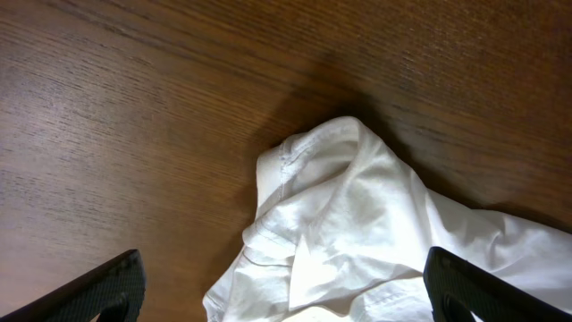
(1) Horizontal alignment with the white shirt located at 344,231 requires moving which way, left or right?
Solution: I'm going with right.
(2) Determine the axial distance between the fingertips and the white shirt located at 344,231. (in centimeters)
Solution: Around 6.7 cm to go.
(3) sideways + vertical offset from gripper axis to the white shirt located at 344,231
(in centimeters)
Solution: Move 3.5 cm to the right and 4.1 cm down.
